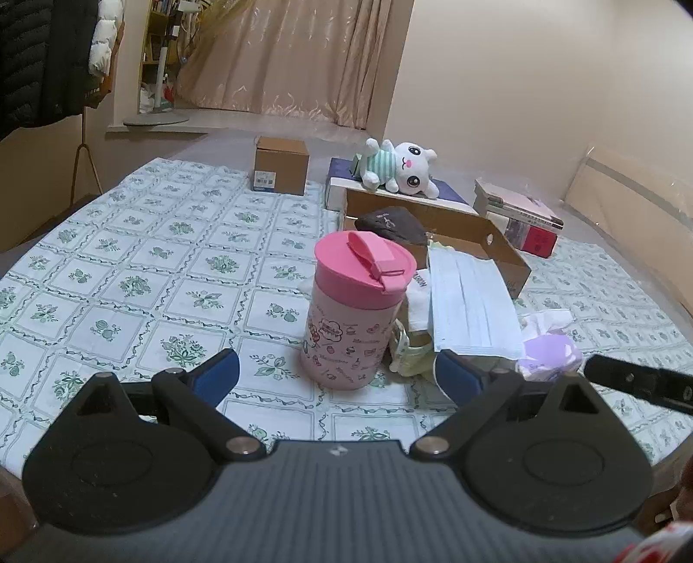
the pink cup - width (millimetres):
79
depth of the cloth (millimetres):
401
